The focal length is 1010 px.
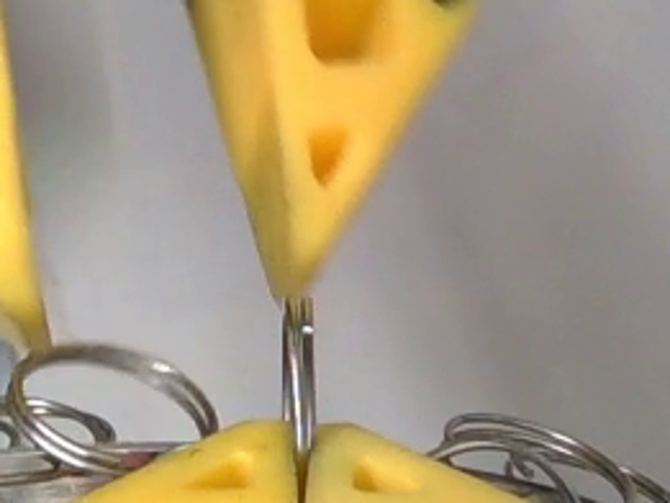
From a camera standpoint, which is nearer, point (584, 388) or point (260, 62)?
point (260, 62)

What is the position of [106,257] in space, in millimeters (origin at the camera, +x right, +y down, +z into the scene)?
(-108, 3, 477)

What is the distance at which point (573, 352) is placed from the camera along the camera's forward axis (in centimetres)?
47.2

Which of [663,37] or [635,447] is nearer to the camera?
[635,447]

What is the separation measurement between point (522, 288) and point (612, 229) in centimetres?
6.2

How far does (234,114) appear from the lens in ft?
0.412

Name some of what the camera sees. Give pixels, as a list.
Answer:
- keyring (299, 381)

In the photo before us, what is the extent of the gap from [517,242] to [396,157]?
76mm

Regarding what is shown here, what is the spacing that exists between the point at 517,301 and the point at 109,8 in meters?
0.284

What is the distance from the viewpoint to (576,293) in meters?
0.490

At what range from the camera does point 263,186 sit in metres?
0.116

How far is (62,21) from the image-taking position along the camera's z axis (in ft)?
1.839

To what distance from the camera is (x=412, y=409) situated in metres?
0.449

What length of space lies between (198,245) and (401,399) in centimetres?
12.0

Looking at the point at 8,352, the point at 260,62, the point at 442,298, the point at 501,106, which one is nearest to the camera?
the point at 260,62

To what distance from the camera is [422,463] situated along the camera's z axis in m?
0.085

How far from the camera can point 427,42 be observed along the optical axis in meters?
0.111

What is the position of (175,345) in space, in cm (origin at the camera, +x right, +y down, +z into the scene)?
(-7.1, 4.1, 45.6)
